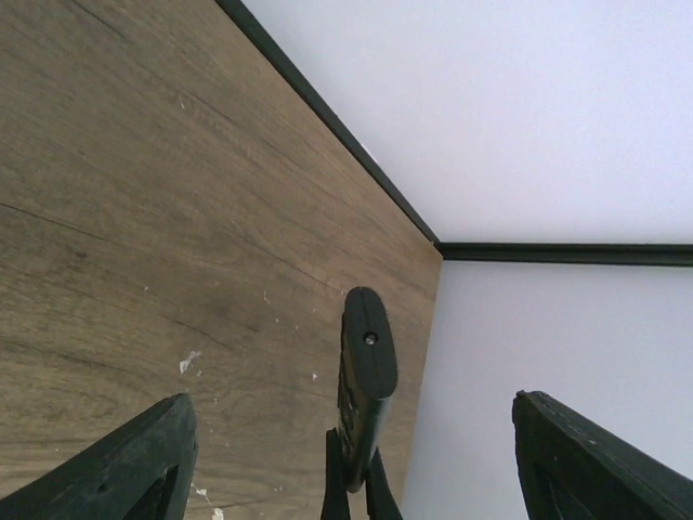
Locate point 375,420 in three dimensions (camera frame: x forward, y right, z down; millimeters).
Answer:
(139, 8, 52)

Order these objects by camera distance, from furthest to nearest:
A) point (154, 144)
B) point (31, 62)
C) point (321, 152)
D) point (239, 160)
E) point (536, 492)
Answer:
point (321, 152) → point (239, 160) → point (154, 144) → point (31, 62) → point (536, 492)

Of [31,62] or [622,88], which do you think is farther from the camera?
[622,88]

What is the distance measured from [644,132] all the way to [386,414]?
472 mm

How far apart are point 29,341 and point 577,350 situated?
725 mm

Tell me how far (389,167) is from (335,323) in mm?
258

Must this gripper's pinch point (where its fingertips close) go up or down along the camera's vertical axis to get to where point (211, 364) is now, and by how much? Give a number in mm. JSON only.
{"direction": "down", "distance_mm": 51}

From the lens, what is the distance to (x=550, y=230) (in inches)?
28.10

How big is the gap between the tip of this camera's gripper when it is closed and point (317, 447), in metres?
0.438

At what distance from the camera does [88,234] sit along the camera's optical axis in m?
0.273

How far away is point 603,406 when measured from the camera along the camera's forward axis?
2.122 feet

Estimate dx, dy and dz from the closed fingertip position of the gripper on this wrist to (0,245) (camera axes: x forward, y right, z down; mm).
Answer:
(139, -196, -45)

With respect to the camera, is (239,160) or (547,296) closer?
(239,160)

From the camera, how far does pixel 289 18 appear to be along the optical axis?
1.335 feet

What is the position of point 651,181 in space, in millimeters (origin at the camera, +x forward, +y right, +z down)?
(526, 377, -103)

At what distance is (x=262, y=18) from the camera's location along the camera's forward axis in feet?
1.356

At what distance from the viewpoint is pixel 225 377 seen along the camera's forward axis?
0.373 metres

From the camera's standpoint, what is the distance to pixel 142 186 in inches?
11.96

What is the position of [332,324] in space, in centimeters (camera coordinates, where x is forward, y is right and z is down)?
(51.1, -2.2, 7.3)

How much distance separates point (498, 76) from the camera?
0.420 meters

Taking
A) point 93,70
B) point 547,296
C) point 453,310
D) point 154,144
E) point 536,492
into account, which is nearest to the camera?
point 536,492

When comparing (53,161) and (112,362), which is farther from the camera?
(112,362)

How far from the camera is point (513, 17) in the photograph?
35.3 cm

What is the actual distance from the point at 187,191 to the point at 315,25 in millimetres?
210

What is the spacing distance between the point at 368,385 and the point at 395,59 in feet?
1.277

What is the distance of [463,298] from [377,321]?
0.721 m

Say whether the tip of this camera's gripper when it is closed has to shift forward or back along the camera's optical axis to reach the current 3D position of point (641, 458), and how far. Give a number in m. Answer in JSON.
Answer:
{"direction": "back", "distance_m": 0.030}
